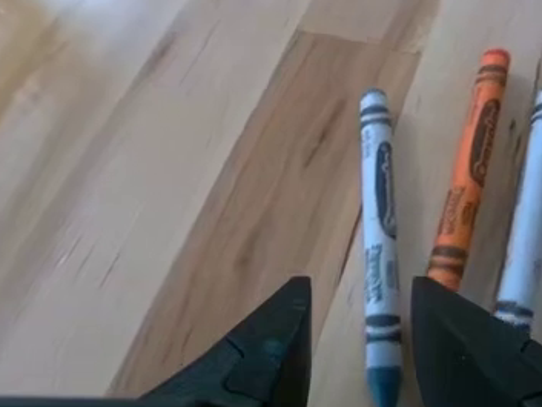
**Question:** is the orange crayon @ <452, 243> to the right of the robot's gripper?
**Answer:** Yep

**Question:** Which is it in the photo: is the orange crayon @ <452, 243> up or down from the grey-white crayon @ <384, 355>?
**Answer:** up

